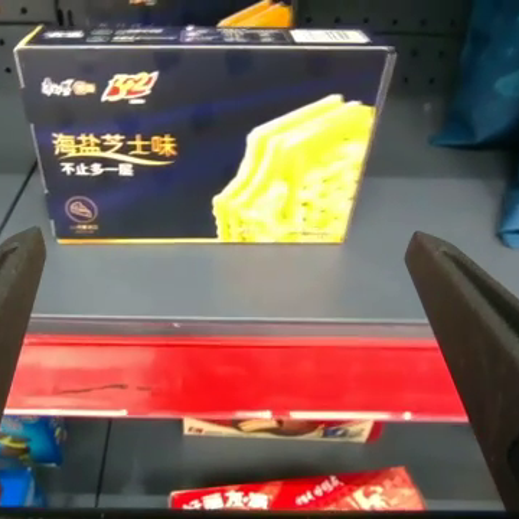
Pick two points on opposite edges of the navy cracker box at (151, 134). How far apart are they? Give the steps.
Physical span: about 16.6 cm
Edge pixels: (33, 134), (370, 136)
Apparent span = sqrt((370 - 33)^2 + (136 - 134)^2) = 337 px
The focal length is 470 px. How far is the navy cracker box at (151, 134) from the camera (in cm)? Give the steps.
Distance = focal length * physical span / apparent span = 470 * 16.6 / 337 = 23.2 cm
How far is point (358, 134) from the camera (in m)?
0.228
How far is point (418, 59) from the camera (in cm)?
43.1
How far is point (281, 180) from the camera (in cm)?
24.4
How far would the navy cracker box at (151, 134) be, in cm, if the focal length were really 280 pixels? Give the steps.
Distance = focal length * physical span / apparent span = 280 * 16.6 / 337 = 13.8 cm
